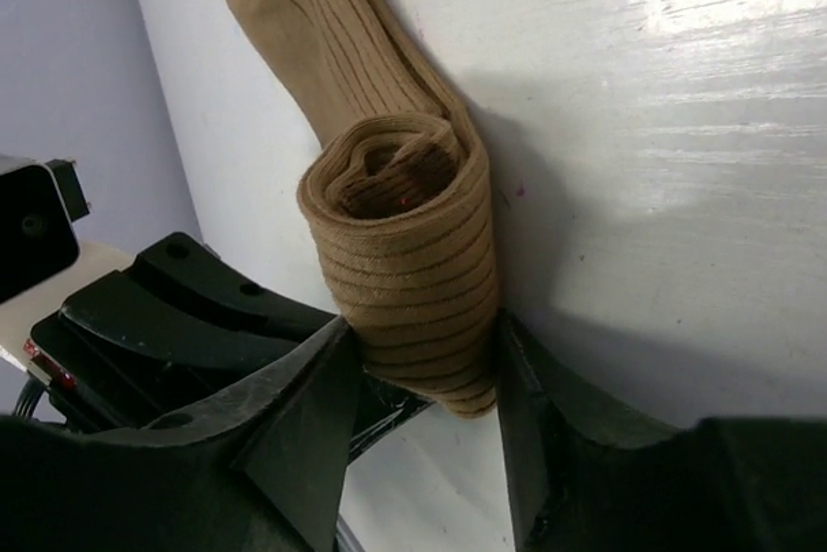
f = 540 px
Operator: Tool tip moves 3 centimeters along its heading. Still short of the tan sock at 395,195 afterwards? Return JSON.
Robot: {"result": false}
